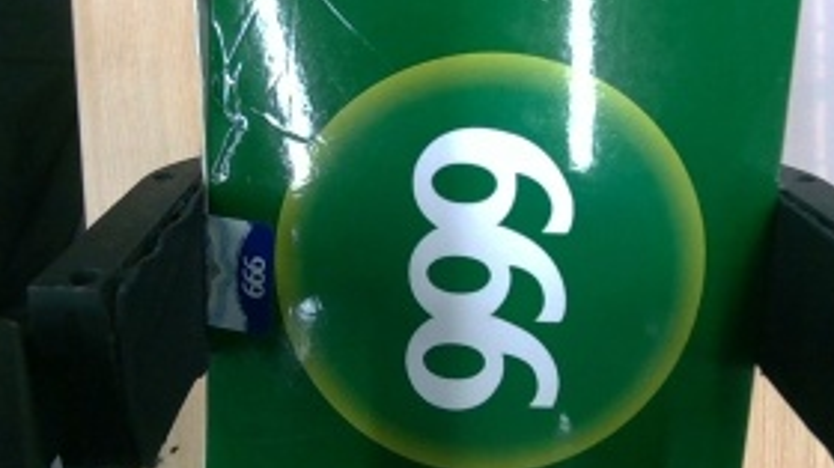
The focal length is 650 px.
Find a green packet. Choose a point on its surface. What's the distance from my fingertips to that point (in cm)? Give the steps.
Where the fingertips would meet: at (464, 186), depth ≈ 11.2 cm
Green packet: at (498, 81), depth ≈ 7.8 cm
Forward = object depth − fingertip depth = 7.8 − 11.2 = -3.4 cm
Right of the fingertips ≈ 0.1 cm
Down from the fingertips ≈ -1.4 cm
Distance = √(forward² + right² + down²) = √((-3.4)² + 0.1² + (-1.4)²) = 3.7 cm
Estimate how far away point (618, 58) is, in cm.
7.8
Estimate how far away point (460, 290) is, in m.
0.082
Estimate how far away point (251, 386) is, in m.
0.086
